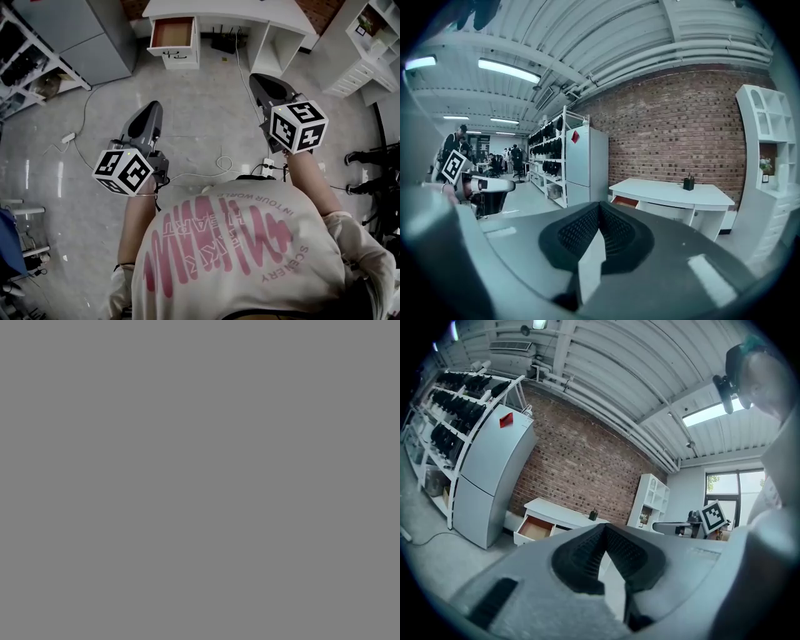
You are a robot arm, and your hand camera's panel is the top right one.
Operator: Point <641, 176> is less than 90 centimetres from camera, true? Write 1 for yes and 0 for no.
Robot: 0
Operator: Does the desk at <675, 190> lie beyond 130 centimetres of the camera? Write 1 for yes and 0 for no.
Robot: 0
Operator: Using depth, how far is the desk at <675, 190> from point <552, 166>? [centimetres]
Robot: ~196.0 centimetres
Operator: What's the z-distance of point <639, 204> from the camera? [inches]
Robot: ~34.0 inches
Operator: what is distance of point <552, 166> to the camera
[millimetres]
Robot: ~1722 millimetres
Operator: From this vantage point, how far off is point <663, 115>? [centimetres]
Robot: ~116.1 centimetres
